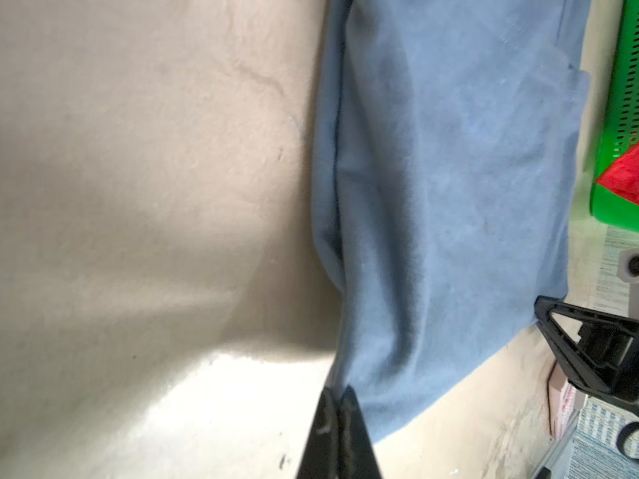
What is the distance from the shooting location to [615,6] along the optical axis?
32.6 cm

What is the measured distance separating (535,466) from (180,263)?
578 millimetres

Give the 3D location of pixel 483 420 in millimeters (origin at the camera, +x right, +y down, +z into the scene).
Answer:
(155, 159, 270)

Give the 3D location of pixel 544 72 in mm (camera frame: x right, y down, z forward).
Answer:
(139, -96, 169)

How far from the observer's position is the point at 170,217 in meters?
0.091

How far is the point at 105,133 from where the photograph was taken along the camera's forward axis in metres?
0.079

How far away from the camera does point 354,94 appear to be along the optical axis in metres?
0.108

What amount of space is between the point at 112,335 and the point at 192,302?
2.2cm

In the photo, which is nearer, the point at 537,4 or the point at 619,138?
the point at 537,4

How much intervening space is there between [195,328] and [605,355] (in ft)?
1.127

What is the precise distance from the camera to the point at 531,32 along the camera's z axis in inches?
5.96

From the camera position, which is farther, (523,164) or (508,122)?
(523,164)

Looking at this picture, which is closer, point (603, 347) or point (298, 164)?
point (298, 164)

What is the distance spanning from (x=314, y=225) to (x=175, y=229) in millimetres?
47

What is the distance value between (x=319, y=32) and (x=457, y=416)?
0.264 m

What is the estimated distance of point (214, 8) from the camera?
3.47 inches

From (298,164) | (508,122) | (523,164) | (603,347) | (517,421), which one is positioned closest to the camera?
(298,164)

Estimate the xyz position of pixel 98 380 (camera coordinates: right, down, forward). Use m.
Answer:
(-0.062, 0.037, 0.088)

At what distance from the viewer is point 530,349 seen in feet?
1.059

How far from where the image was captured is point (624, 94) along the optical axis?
0.344 metres

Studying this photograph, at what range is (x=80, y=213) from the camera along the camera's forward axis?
79mm

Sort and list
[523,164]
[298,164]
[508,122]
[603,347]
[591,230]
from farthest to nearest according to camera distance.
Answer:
[591,230]
[603,347]
[523,164]
[508,122]
[298,164]

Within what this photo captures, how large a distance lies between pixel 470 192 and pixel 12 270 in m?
0.161
